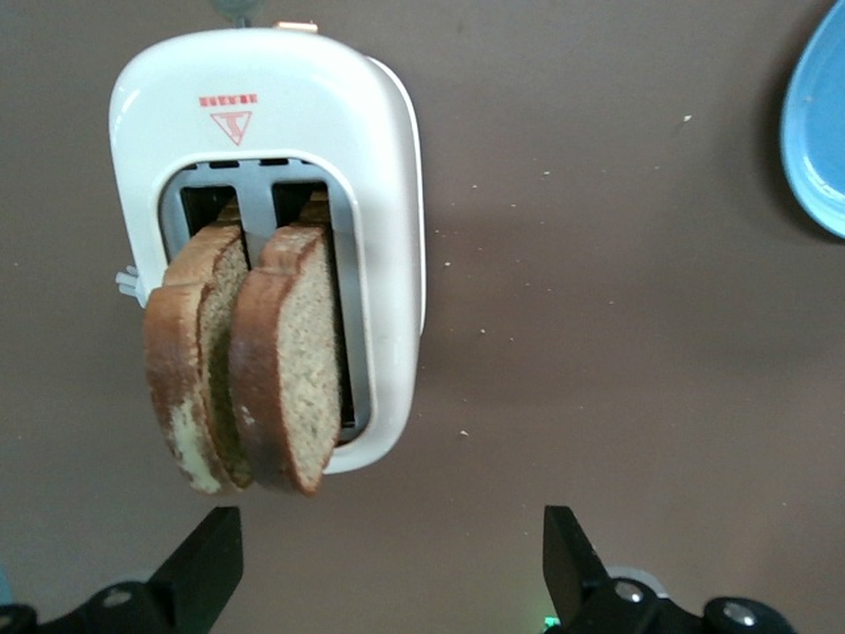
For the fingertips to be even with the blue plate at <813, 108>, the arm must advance 20.1 centimeters.
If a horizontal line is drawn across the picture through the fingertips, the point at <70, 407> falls above it.
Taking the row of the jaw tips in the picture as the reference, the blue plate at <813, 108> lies above it.
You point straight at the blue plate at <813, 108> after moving 27.5 centimeters right and 19.2 centimeters up.
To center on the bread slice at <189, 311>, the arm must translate left.
